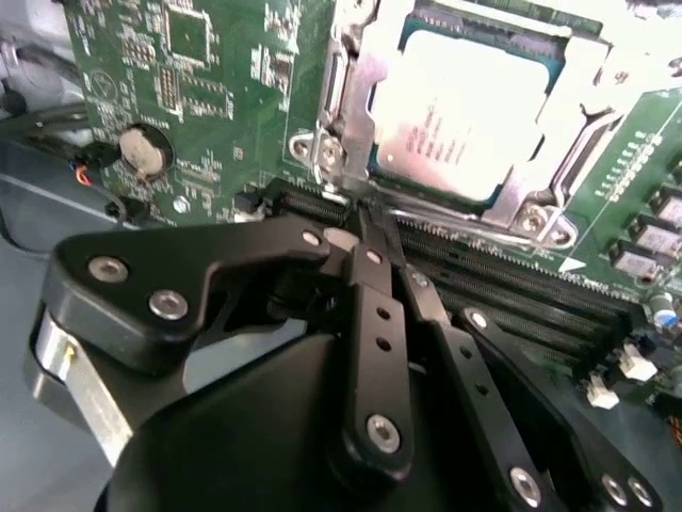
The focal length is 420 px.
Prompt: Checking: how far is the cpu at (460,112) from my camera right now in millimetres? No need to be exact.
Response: About 120 millimeters

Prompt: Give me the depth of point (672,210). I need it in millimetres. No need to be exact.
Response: About 119 millimeters

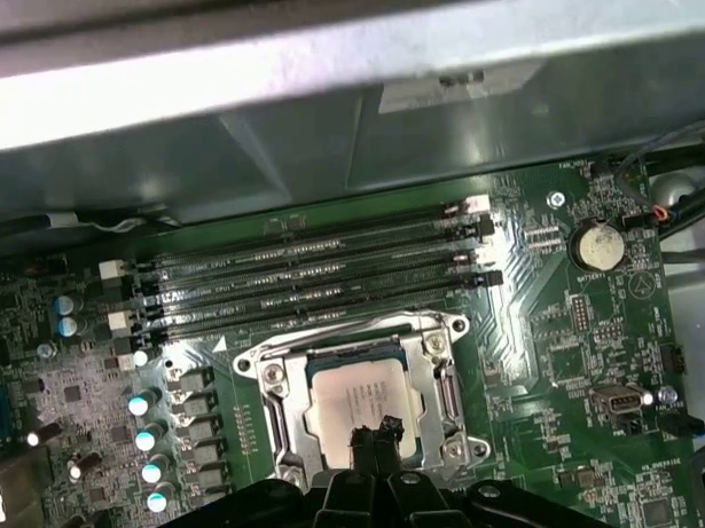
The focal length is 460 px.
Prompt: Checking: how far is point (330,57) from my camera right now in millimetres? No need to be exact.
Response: About 48 millimeters

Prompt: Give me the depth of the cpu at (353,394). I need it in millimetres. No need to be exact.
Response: About 190 millimeters

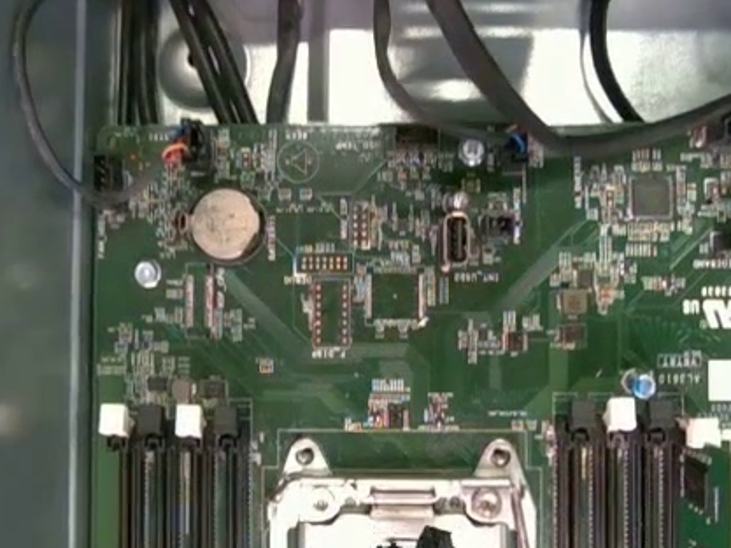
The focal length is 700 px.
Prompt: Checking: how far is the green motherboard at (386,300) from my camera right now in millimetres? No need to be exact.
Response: About 203 millimeters

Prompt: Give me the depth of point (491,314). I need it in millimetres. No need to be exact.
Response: About 202 millimeters

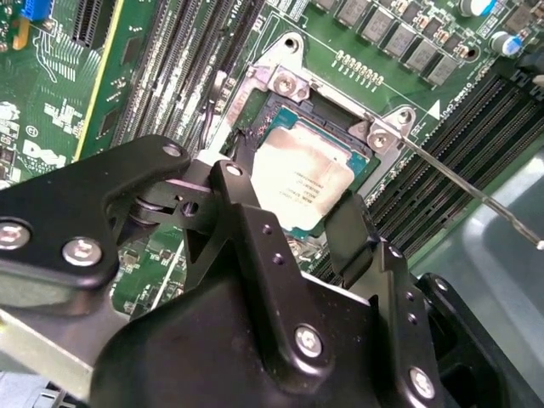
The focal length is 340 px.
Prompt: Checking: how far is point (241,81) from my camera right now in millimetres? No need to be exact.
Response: About 136 millimeters

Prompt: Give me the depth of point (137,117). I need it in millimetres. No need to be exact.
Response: About 141 millimeters

